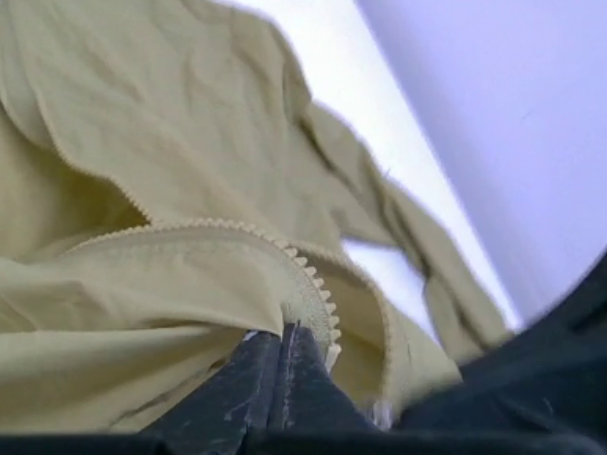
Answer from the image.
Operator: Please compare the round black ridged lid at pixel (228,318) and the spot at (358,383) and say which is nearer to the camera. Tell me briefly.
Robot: I can't tell, because I don't see any round black ridged lid.
